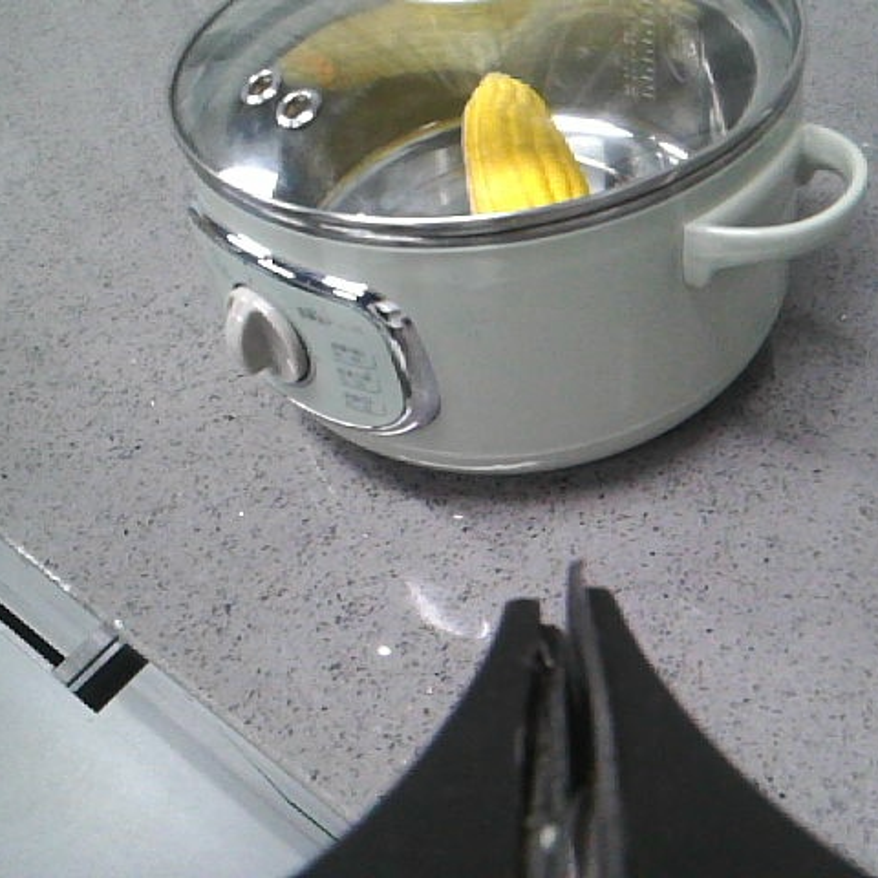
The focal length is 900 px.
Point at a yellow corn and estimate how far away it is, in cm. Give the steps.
Location: (518, 154)
Opposite edges: (464, 150), (560, 131)
Span in the image = √((560 − 464)² + (150 − 131)²) = 98 px
Real span ≈ 4.3 cm
Depth = focal length × real span / span in the image = 900 × 4.3 / 98 = 39.5 cm
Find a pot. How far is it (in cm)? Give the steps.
Location: (551, 350)
Opposite edges: (202, 236), (833, 236)
Span in the image = 833 − 202 = 631 px
Real span ≈ 21.5 cm
Depth = focal length × real span / span in the image = 900 × 21.5 / 631 = 30.7 cm
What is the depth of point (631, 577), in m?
0.345
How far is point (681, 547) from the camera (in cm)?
35.2
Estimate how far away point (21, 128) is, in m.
0.613
